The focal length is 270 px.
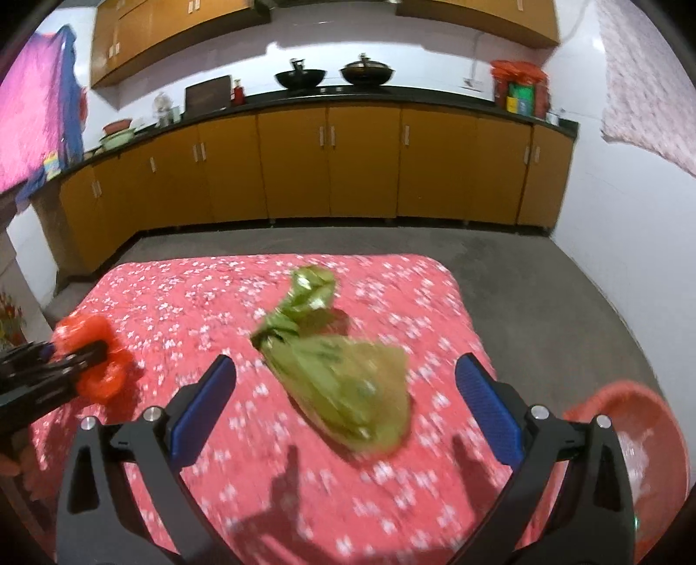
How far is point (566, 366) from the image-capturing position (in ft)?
2.227

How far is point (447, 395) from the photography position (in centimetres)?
17.4

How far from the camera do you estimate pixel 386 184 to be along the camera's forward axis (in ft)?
4.442

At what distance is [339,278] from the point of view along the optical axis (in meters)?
0.290

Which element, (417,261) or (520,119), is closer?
(417,261)

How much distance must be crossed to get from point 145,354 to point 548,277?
1.526 meters

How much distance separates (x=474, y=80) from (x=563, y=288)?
149.8 centimetres

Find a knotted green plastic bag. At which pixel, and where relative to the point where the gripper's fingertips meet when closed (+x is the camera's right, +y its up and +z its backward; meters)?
(343, 390), offset (-0.003, -0.022, -0.007)

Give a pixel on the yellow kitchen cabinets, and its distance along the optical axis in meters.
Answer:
(335,174), 1.335 meters

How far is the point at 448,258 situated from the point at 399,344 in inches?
44.30

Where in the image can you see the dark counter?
[304,94]

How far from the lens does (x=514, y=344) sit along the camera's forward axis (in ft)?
2.611

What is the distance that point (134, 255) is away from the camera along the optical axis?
1.405 m

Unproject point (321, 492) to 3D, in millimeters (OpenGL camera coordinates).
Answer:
(-15, -124, -122)

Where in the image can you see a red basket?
[644, 417]

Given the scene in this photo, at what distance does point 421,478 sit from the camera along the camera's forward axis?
0.127 metres

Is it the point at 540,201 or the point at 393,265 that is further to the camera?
the point at 540,201

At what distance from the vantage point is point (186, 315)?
0.245 metres

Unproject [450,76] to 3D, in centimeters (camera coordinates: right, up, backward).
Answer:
(71.7, 142.8, -133.7)

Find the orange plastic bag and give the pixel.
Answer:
(108, 378)

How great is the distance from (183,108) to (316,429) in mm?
2349

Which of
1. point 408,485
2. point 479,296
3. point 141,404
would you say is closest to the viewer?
point 408,485
